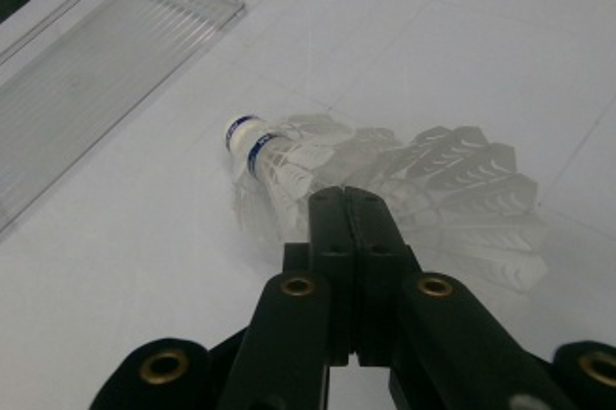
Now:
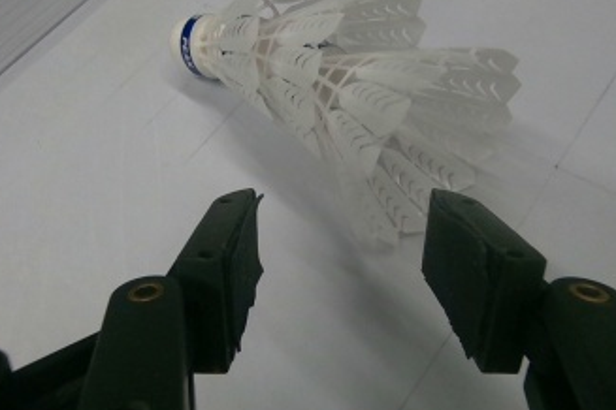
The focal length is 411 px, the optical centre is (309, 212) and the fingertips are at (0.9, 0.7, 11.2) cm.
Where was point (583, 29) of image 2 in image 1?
[563, 94]
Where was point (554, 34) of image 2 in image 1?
[539, 100]
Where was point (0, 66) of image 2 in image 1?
[105, 127]
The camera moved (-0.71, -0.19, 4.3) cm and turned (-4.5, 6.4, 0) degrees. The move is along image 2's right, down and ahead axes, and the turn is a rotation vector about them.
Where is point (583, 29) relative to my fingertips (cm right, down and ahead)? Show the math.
Match in image 1: (563, 94)
Lens distortion: small
Corrected for the turn = (563, 94) rotated by (4.5, -6.4, 0) degrees = (509, 66)
Disparity in x = 509 − 583 = -74 px
Pixels from centre = 509 − 309 = 200 px
Depth = (focal length × move right − pixels from centre × move ahead) / disparity = (411 × (-0.71) − 200 × 4.3) / (-74) = (-291.81 − 860) / (-74) = -1151.81 / (-74) = 15.6 cm
Right of the camera = (x − centre x) × depth / focal length = (583 − 309) × 15.6 / 411 = 10.4 cm
Down from the camera = (y − centre y) × depth / focal length = (29 − 212) × 15.6 / 411 = -6.9 cm
From the fingertips = (right, down, depth) − fingertips = (10.4, -6.9, 15.6) − (0.9, 0.7, 11.2) = (9.5, -7.6, 4.4) cm
Would closing now pinch that exact spot? no
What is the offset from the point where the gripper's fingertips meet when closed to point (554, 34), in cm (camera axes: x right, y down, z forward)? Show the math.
Match in image 1: (539, 100)
Lens distortion: small
Corrected for the turn = (539, 100) rotated by (4.5, -6.4, 0) degrees = (487, 72)
Disparity in x = 487 − 554 = -67 px
Pixels from centre = 487 − 309 = 178 px
Depth = (focal length × move right − pixels from centre × move ahead) / disparity = (411 × (-0.71) − 178 × 4.3) / (-67) = (-291.81 − 765.4) / (-67) = -1057.21 / (-67) = 15.8 cm
Right of the camera = (x − centre x) × depth / focal length = (554 − 309) × 15.8 / 411 = 9.4 cm
Down from the camera = (y − centre y) × depth / focal length = (34 − 212) × 15.8 / 411 = -6.8 cm
From the fingertips = (right, down, depth) − fingertips = (9.4, -6.8, 15.8) − (0.9, 0.7, 11.2) = (8.5, -7.5, 4.6) cm
Would closing now pinch that exact spot? no
